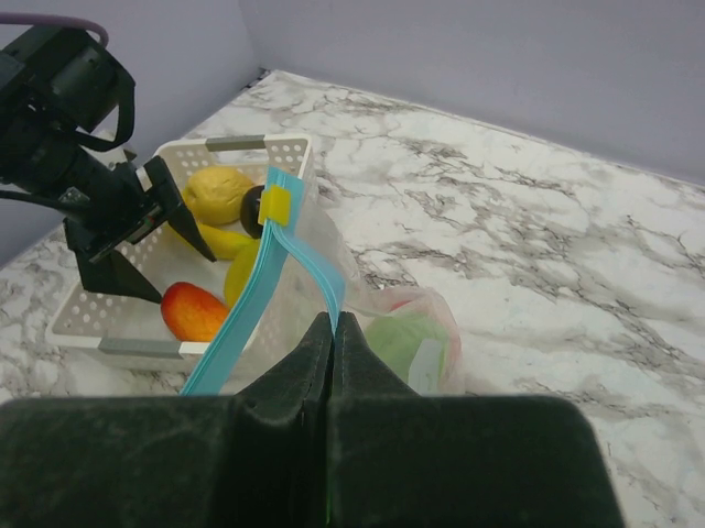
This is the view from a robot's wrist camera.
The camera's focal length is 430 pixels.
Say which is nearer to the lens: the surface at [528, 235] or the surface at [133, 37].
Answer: surface at [528, 235]
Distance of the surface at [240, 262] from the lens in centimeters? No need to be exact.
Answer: 45
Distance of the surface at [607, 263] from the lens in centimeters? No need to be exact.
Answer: 45
